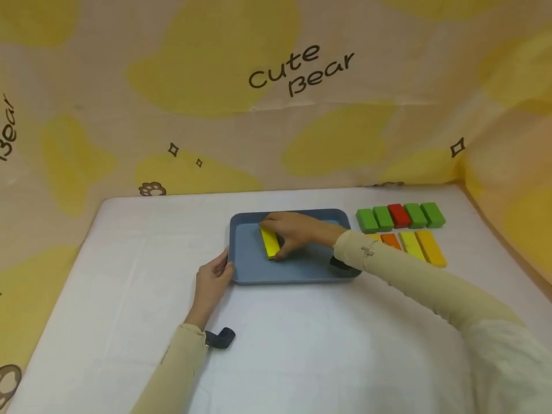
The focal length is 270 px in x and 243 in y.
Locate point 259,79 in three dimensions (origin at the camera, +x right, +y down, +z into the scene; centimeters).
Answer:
(-3.0, -25.2, 48.3)

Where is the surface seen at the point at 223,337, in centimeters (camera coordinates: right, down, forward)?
(-9.7, 26.6, 49.1)

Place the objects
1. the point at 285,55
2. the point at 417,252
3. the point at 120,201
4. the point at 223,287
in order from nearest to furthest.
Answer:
the point at 285,55
the point at 223,287
the point at 417,252
the point at 120,201

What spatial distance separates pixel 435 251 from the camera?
2.036 ft

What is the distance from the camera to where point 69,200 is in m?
0.578

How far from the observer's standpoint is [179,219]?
2.253 ft

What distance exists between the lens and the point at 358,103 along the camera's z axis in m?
0.544

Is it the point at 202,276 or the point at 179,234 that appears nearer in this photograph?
the point at 202,276

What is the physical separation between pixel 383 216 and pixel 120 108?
0.615 m

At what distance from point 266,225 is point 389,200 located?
1.048 feet

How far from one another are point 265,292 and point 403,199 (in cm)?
41.3

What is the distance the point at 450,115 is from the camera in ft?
1.866

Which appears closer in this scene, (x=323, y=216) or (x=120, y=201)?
(x=323, y=216)

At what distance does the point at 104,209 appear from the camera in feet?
2.294

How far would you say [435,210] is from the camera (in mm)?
674

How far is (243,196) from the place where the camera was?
2.418 feet

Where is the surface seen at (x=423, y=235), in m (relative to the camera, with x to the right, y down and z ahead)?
(0.324, 0.070, 0.643)

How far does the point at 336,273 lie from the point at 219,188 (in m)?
0.380

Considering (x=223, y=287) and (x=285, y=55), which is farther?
(x=223, y=287)

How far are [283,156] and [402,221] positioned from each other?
1.047ft

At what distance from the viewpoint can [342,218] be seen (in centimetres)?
63.2

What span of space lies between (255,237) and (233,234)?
0.175 ft

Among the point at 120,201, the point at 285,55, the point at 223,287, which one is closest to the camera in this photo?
the point at 285,55
